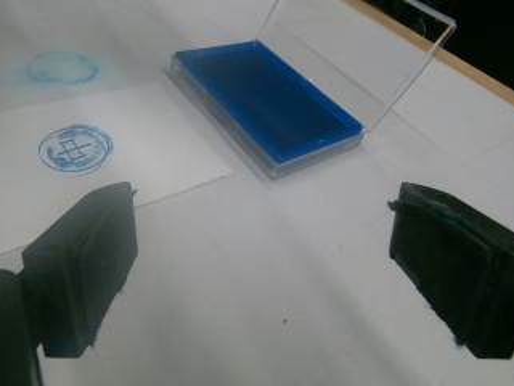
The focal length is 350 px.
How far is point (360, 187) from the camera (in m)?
0.233
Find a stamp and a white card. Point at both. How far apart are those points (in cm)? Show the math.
Stamp: pixel (74, 150), depth: about 20.7 cm
White card: pixel (16, 161), depth: about 19.4 cm
Gap across the image: about 2.8 cm
Depth gap = 20.7 - 19.4 = 1.3 cm
Distance = sqrt(gap across the image^2 + depth gap^2) = sqrt(2.8^2 + 1.3^2) = 3.1 cm
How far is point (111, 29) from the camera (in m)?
0.308
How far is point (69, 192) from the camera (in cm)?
18.7
